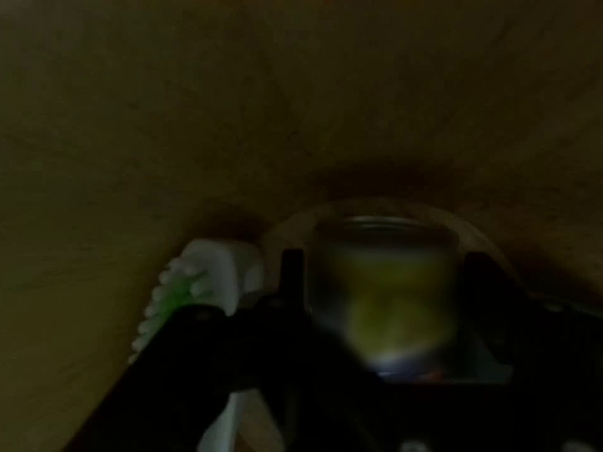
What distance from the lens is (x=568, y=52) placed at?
89 millimetres

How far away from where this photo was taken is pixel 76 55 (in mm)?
70

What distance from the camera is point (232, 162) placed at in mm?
131

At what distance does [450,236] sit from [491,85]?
2.26 inches

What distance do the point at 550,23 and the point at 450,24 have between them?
17 mm

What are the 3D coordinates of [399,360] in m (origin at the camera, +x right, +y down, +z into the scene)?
(0.029, 0.040, 0.136)

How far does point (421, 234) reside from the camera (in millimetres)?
144

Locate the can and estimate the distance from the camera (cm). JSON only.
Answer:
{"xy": [401, 282], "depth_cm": 13.7}

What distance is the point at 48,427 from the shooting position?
0.495 ft

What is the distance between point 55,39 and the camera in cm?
6.6

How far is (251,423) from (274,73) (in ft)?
0.454

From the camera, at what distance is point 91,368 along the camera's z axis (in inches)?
6.36

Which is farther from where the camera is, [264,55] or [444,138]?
[444,138]

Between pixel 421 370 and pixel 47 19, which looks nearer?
pixel 47 19

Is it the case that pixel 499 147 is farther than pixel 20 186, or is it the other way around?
pixel 499 147

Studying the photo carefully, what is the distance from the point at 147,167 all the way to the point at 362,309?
72 millimetres

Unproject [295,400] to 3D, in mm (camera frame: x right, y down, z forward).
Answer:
(-1, 39, 103)

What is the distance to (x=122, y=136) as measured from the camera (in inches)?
3.74
